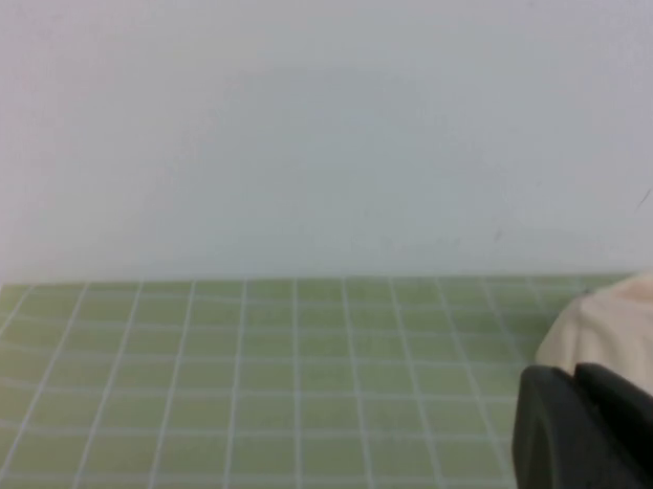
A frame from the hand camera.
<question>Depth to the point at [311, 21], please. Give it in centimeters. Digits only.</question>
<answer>51.2</answer>
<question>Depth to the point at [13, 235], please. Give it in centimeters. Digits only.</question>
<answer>57.9</answer>
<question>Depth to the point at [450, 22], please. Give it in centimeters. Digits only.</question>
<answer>52.7</answer>
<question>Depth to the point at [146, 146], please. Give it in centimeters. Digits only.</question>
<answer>55.0</answer>
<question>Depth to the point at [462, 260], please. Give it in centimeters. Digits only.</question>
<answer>66.1</answer>
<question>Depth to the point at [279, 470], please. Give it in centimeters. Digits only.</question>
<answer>43.3</answer>
